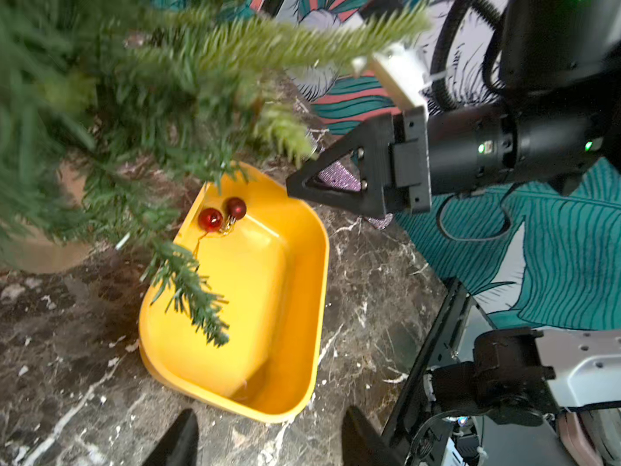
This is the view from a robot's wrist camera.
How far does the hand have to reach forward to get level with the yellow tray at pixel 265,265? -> 27.5 cm
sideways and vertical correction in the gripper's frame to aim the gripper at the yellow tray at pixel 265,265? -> left: 0.4 cm, down: 9.7 cm
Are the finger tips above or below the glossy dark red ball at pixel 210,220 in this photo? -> below
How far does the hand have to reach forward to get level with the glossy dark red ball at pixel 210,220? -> 26.6 cm
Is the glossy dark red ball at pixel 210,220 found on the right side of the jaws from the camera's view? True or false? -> false
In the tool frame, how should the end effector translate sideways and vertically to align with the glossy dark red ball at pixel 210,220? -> left: 6.9 cm, down: 3.4 cm
